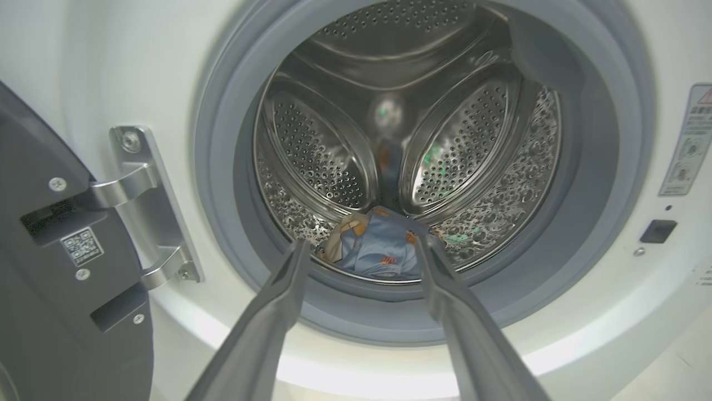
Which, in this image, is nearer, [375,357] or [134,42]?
[134,42]

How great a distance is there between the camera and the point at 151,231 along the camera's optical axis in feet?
0.708

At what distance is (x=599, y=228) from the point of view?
21.5 centimetres

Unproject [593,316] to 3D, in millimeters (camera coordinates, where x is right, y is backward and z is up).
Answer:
(248, -275, -109)

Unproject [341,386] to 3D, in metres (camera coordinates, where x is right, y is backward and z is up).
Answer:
(-0.020, -0.336, -0.218)

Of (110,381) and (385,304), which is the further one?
(385,304)

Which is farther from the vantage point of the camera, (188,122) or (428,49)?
(428,49)

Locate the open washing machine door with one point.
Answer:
(50, 311)

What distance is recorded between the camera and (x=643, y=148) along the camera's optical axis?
0.181 metres

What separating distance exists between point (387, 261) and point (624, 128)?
28.6cm

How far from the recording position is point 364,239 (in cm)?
41.1

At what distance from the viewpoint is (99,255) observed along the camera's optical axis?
0.539ft

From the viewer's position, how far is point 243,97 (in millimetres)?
173

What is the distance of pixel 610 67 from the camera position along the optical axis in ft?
0.482

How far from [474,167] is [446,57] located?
0.710 feet

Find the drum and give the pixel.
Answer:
(334, 156)

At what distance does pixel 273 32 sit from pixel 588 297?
1.138ft

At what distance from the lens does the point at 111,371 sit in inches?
7.16

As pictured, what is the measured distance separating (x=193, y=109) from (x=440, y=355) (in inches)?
12.99
